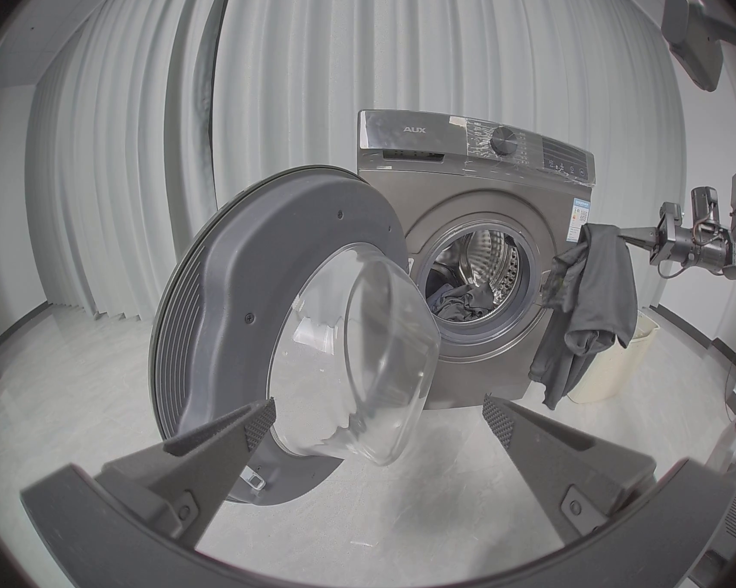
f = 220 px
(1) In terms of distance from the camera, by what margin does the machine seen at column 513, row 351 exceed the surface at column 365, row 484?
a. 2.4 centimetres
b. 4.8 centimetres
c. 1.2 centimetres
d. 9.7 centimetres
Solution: d
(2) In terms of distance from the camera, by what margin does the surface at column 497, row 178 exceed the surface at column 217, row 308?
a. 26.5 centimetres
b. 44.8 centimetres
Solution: a
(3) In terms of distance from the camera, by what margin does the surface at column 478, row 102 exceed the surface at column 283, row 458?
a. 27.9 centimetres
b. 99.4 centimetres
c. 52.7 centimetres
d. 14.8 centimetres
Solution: c
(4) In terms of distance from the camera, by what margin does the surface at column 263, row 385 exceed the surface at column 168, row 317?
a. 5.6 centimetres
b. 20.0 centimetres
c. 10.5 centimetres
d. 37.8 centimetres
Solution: a
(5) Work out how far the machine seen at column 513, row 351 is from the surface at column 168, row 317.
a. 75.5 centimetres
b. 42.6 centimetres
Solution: a
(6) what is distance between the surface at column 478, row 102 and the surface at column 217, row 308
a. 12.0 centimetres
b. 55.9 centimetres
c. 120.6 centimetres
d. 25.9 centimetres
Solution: c
